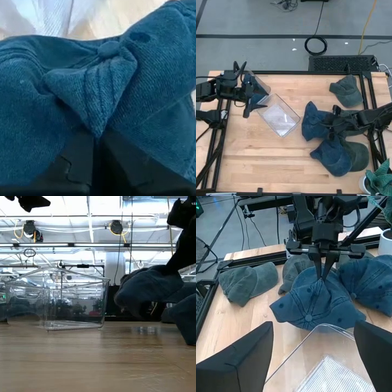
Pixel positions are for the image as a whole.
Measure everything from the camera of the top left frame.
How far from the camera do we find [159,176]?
0.065 metres

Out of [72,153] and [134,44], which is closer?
[72,153]

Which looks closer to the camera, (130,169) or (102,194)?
(130,169)

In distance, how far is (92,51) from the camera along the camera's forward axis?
0.137 metres

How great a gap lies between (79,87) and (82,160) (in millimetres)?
39

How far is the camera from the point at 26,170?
0.106m

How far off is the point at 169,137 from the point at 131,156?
4.9 cm

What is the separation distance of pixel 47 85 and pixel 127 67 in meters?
0.036

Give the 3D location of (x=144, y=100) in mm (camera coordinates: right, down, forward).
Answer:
(19, 1, 109)

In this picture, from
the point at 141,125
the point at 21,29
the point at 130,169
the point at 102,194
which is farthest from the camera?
the point at 21,29

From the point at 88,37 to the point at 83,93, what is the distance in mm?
190

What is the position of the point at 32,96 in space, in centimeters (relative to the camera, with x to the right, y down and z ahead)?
(-2.9, -0.1, 10.8)

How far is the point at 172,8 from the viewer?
0.128 meters

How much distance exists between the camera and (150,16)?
0.127m

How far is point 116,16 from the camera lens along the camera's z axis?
0.991ft

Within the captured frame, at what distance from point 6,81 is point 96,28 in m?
0.196

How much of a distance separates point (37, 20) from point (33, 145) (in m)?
0.206

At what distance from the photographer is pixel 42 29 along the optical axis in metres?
0.272

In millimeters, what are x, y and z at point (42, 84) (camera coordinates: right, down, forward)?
(-26, -6, 113)

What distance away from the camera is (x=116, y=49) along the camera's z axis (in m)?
0.118

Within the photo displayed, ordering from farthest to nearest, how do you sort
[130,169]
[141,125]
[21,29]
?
[21,29] > [141,125] > [130,169]

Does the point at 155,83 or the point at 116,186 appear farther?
the point at 155,83

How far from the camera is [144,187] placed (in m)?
0.060
